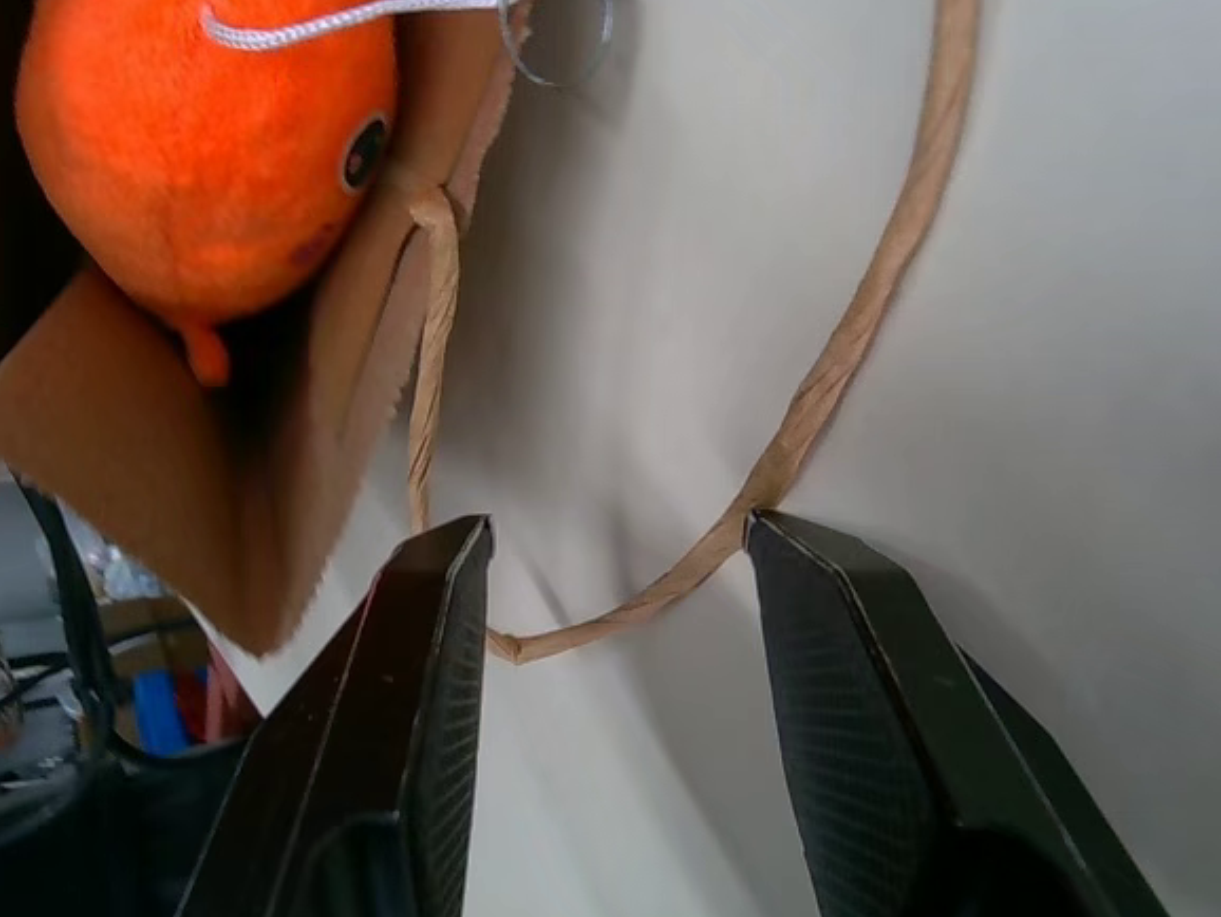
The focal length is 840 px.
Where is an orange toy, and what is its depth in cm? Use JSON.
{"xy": [201, 163], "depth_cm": 11.2}
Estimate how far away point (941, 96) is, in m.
0.078
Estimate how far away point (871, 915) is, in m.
0.066
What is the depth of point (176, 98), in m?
0.108
